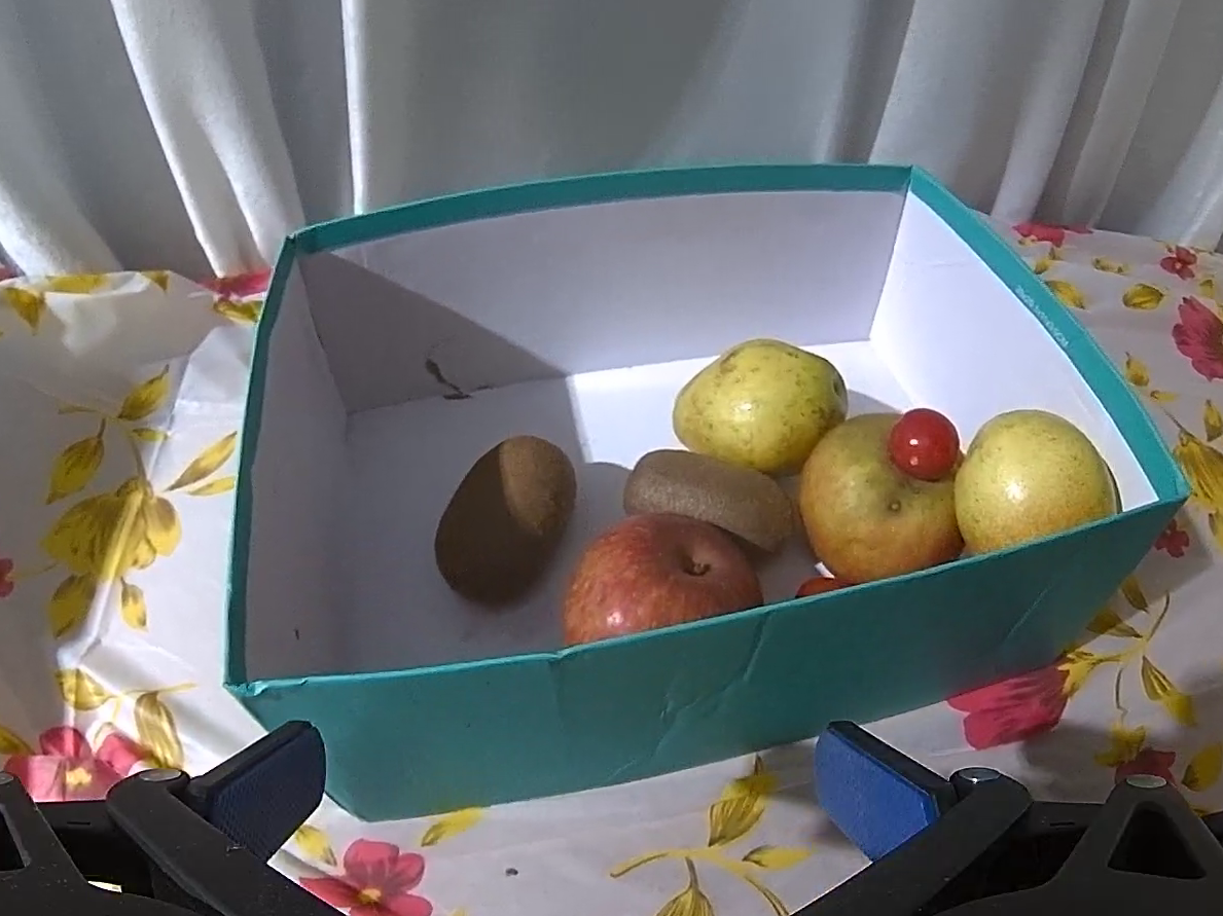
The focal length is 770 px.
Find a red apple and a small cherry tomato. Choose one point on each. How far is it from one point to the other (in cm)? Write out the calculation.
Red apple: pixel (658, 571), depth ≈ 23.8 cm
Small cherry tomato: pixel (922, 440), depth ≈ 24.7 cm
Gap across the image ≈ 10.5 cm
Depth gap = 24.7 - 23.8 = 0.9 cm
Distance = sqrt(gap across the image^2 + depth gap^2) = sqrt(10.5^2 + 0.9^2) = 10.5 cm
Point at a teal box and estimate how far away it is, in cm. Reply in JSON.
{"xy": [424, 334], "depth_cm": 33.9}
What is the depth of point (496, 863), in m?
0.241
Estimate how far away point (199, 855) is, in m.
0.074
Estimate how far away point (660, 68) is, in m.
0.391
